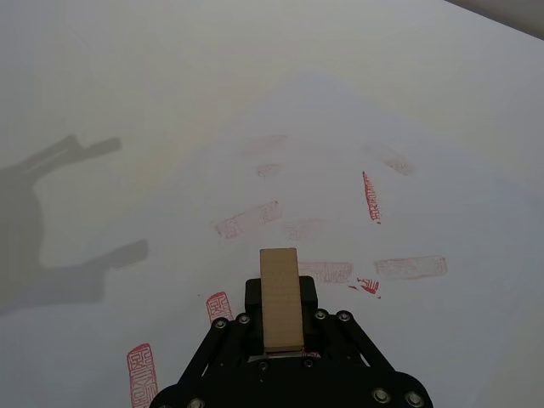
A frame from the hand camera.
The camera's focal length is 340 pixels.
[request] Does a 1.1 inches opening suffice to grasp the tan wooden stamp across its width?
(1) No
(2) Yes
[reply] 2
[request] How long is the tan wooden stamp, in inches? Roughly is fine.
[reply] 2 inches
